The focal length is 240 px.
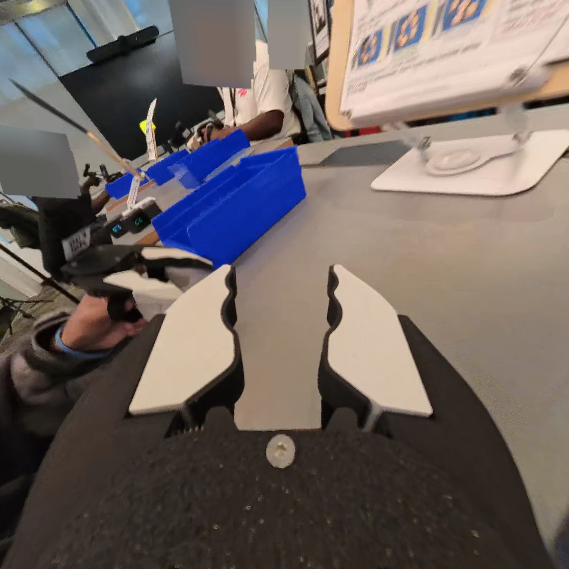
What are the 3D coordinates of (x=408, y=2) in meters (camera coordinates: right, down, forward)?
(0.142, -0.322, 0.275)

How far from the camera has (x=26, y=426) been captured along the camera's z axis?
0.29 meters

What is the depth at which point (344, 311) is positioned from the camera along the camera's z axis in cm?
9.3

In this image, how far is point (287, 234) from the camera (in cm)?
45.0

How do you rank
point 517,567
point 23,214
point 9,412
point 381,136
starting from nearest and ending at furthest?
point 517,567 → point 9,412 → point 381,136 → point 23,214

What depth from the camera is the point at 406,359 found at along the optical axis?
0.07 m

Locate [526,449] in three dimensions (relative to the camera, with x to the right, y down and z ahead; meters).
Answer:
(0.144, 0.098, 0.142)

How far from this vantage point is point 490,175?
1.086ft

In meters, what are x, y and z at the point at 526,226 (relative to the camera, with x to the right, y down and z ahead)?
(0.256, -0.061, 0.253)

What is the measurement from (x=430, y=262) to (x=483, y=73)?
0.18m

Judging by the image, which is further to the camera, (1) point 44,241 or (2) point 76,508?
(1) point 44,241

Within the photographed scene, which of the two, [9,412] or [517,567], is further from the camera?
[9,412]

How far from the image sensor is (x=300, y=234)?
0.43 m

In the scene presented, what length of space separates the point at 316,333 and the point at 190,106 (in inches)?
171.27

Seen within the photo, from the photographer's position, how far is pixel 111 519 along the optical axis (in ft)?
0.13

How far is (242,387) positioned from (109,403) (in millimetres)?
35

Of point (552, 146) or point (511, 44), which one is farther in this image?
point (552, 146)

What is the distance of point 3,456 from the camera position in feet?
0.89

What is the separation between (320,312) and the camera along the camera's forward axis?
0.924 ft

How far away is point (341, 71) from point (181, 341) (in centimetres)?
46.1

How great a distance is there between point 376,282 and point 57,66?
18.372ft

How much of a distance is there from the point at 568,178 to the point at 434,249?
17.1 centimetres

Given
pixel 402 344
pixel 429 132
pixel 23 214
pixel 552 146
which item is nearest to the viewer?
pixel 402 344
